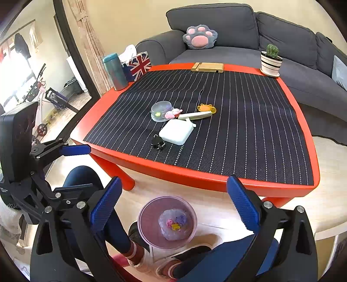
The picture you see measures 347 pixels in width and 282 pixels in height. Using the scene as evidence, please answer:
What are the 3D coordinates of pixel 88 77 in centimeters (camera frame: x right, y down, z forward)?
(-105.6, -78.2, 127.9)

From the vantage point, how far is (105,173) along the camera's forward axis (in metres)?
0.852

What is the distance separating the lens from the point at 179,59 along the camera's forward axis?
2.418 feet

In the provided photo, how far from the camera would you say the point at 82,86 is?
1.912 m

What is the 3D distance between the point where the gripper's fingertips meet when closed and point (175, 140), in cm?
12.7

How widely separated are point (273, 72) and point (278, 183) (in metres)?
0.441

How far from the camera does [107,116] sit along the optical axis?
15.12 inches

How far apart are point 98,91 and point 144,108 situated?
1.521 metres

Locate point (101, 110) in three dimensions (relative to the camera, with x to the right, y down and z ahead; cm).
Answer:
(-26.1, -11.0, 42.7)

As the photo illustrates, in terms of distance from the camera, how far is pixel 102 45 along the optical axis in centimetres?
102.8

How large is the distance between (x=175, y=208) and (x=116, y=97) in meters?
0.538

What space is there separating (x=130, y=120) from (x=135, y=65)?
320mm

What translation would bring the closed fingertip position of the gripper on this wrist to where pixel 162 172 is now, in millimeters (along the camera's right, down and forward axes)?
(-21, 20, 105)

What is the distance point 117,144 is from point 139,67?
1.349 ft

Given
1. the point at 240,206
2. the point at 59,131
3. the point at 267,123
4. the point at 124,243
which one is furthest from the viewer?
the point at 59,131

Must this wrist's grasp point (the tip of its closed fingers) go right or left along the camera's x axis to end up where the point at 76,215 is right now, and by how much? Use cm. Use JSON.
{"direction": "left", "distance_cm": 5.8}

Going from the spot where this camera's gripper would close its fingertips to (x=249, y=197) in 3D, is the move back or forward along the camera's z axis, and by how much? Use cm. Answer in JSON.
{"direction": "back", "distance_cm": 5.4}

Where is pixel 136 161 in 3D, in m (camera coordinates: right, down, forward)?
(-0.073, 0.040, 0.253)

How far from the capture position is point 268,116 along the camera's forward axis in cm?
26.0

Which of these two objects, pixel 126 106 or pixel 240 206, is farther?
pixel 126 106

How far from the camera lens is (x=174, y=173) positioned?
0.731 feet

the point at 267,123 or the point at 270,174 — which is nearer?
the point at 270,174

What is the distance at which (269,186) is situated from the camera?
16.7cm

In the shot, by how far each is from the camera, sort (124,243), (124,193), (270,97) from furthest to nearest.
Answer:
1. (124,193)
2. (124,243)
3. (270,97)

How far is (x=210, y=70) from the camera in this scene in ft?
1.467

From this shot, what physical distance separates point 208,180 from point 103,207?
16.7 centimetres

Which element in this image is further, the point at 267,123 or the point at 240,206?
the point at 267,123
